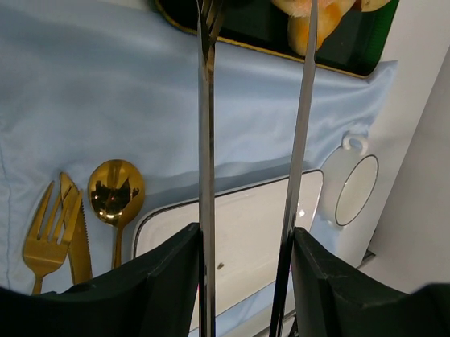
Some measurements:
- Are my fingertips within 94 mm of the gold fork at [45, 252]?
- No
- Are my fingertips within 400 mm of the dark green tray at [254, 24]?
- Yes
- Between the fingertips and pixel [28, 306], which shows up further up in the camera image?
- The fingertips
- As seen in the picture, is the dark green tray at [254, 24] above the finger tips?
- Yes
